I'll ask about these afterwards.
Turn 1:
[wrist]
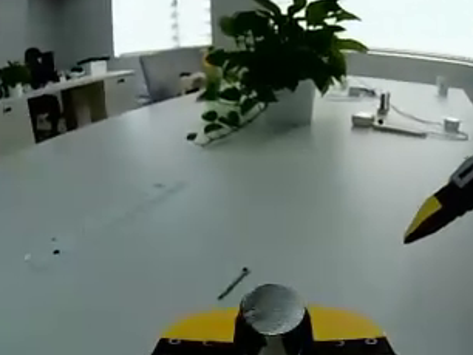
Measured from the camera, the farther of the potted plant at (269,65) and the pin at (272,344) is the potted plant.
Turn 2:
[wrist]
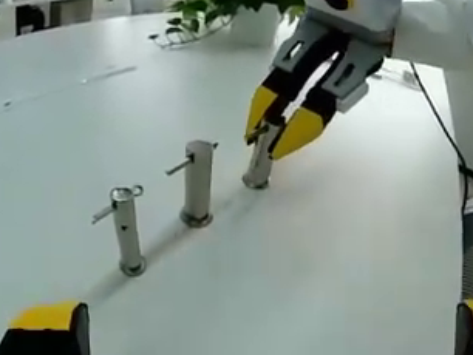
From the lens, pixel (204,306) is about 7.6 inches away.
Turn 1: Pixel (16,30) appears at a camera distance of 151.5 inches.
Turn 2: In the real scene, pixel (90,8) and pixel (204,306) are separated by 130.8 inches, point to point.
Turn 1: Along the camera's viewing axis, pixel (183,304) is 12.0 inches out.
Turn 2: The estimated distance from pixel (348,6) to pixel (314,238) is 7.4 inches.
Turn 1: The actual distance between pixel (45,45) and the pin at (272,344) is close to 225.2 inches.
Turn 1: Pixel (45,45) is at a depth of 171.2 inches.
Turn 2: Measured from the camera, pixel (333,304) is 8.0 inches away.
